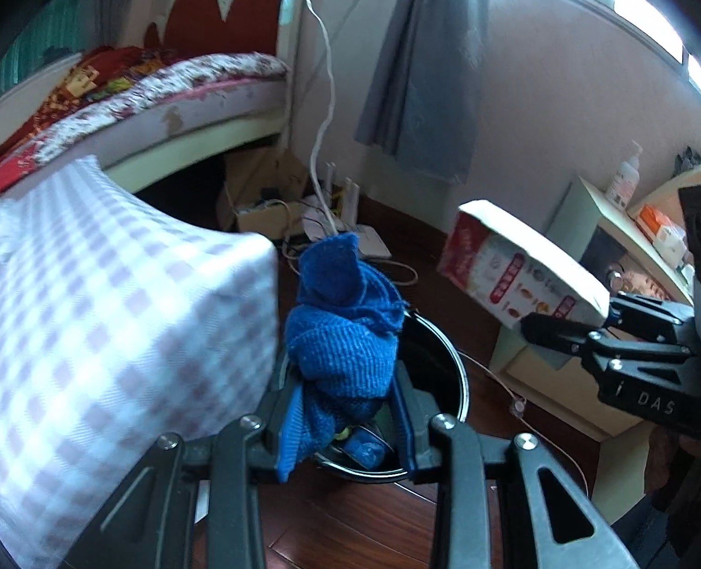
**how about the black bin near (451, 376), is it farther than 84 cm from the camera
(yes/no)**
No

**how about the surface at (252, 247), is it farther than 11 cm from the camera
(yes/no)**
Yes

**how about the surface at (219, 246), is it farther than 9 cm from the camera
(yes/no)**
Yes

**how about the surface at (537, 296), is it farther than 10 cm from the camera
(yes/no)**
Yes

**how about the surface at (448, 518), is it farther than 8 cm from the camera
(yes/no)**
No

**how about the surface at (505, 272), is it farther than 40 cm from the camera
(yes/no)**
No

